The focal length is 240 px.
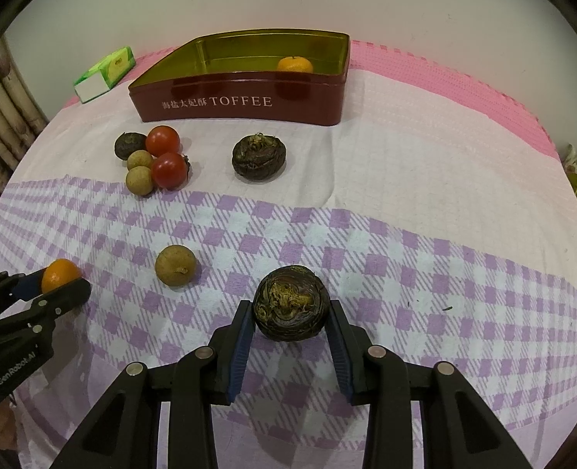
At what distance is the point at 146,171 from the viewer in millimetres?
155

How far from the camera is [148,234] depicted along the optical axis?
150 mm

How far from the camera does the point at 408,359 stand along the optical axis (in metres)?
0.108

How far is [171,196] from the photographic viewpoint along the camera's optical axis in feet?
0.539

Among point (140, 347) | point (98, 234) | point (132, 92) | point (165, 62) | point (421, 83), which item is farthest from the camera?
point (421, 83)

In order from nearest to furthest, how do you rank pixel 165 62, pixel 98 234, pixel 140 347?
1. pixel 140 347
2. pixel 98 234
3. pixel 165 62

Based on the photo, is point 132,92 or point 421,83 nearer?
point 132,92

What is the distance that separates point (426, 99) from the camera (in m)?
0.225

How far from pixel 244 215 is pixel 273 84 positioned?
4.42 inches

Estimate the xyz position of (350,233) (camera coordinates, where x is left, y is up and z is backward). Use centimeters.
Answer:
(-3.8, 0.1, -14.0)

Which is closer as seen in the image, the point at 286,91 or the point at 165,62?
the point at 286,91

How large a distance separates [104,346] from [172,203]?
0.116 metres

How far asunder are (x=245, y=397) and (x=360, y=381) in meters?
0.071

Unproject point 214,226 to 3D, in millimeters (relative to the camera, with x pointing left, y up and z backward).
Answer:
(48, 5, -151)

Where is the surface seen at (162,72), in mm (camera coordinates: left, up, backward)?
(164, 215, -226)

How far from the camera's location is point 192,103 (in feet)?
0.635

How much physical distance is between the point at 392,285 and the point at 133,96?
30.2cm

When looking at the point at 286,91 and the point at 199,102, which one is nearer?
the point at 286,91

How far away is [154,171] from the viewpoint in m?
0.153

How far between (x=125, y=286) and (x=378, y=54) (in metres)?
0.446

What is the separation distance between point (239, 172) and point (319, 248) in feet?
0.253

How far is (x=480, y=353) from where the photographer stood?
0.336ft

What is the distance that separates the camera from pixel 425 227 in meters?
0.144
